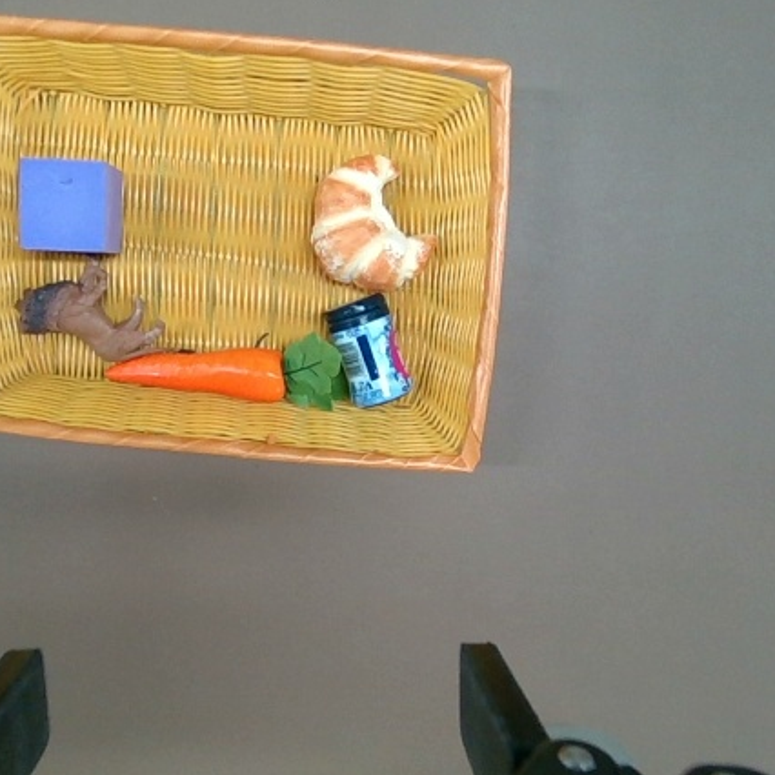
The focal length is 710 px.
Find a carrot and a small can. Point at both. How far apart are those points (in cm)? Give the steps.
Carrot: pixel (248, 373), depth ≈ 53.4 cm
Small can: pixel (361, 324), depth ≈ 51.8 cm
Difference in the image plane ≈ 9.1 cm
Depth difference = 53.4 - 51.8 = 1.6 cm
Straight-line distance = sqrt(difference in the image plane^2 + depth difference^2) = sqrt(9.1^2 + 1.6^2) = 9.2 cm
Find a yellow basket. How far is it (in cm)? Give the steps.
Location: (222, 128)
Edge pixels: (192, 449), (224, 36)
Apparent size = sqrt((224 - 192)^2 + (449 - 36)^2) = 414 px
Physical size ≈ 28.4 cm
Depth = focal length * physical size / apparent size = 710 * 28.4 / 414 = 48.7 cm
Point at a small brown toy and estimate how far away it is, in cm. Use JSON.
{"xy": [62, 306], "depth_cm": 53.1}
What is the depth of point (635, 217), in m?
0.546
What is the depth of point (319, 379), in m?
0.527
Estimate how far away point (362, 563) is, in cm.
59.4
